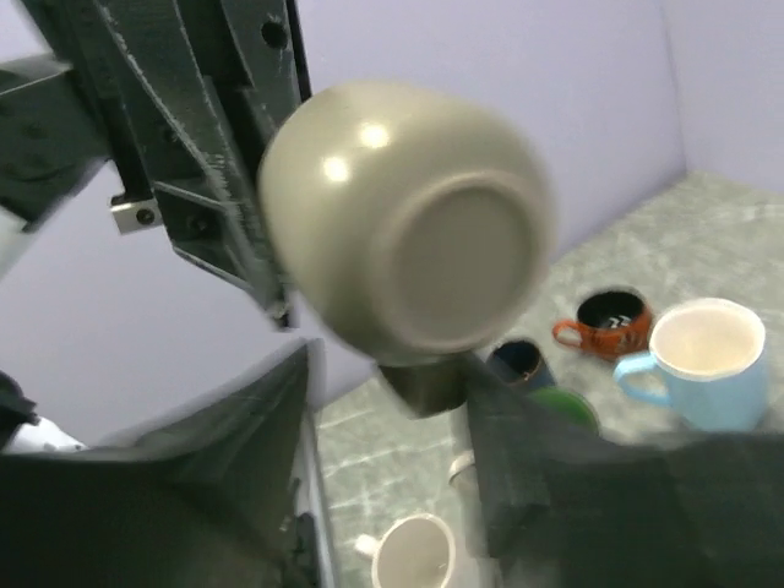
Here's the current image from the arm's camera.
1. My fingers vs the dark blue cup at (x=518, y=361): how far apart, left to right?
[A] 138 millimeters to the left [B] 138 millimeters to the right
[B] 138 millimeters to the right
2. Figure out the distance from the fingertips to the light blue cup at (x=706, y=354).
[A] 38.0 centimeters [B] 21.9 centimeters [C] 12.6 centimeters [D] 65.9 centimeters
[A] 38.0 centimeters
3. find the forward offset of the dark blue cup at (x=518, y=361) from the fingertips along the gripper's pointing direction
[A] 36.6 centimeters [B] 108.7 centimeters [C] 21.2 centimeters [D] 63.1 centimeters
[C] 21.2 centimeters
